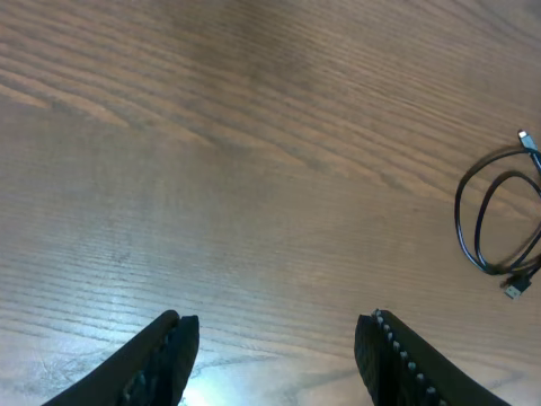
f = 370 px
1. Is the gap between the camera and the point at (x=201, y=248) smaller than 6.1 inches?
No
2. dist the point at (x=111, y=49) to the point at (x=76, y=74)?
1.4 inches
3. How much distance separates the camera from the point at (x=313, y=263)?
13.9 inches
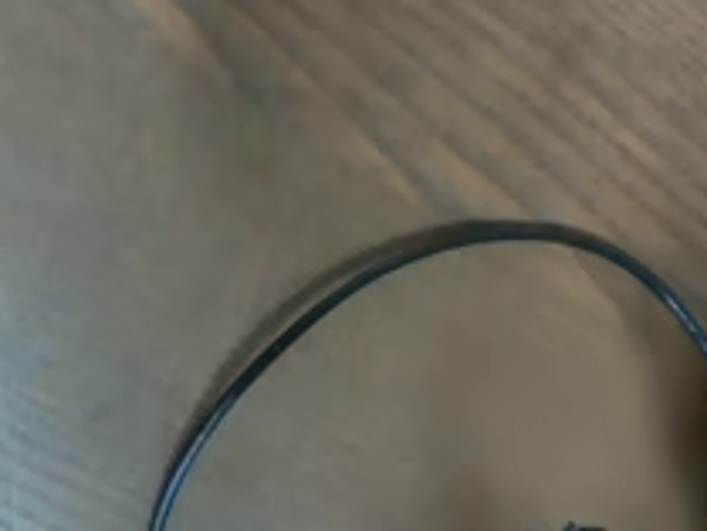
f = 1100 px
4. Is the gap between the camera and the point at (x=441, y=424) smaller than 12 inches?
No
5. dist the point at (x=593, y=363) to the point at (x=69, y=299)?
7.2 inches
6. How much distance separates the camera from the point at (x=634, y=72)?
15.6 inches
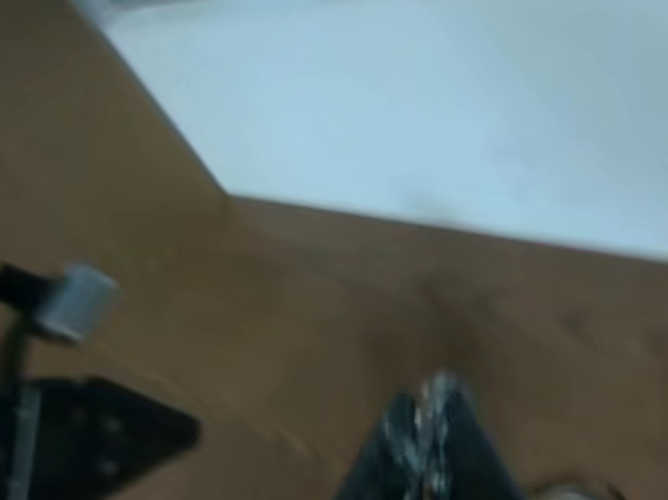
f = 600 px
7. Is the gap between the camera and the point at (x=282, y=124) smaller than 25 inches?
No
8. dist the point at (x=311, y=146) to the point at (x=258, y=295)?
9.1 inches
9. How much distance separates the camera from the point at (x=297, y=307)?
33.1 inches
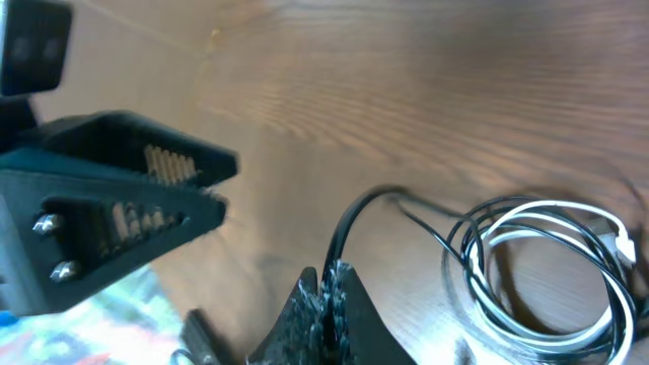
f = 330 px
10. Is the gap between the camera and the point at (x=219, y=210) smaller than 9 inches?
Yes
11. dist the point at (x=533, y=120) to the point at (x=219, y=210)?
11.4 inches
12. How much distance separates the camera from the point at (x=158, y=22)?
31.5 inches
